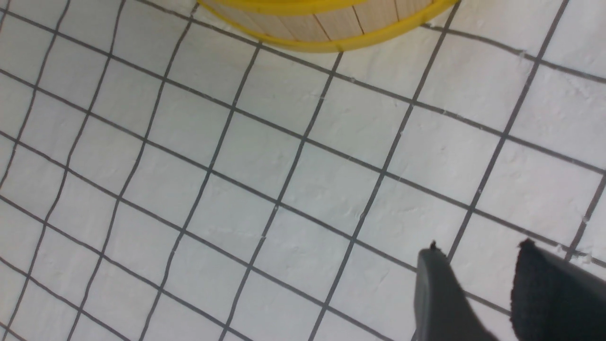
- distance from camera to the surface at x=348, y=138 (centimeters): 24.1
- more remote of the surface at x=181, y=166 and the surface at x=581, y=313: surface at x=181, y=166
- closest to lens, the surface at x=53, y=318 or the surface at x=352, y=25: surface at x=352, y=25
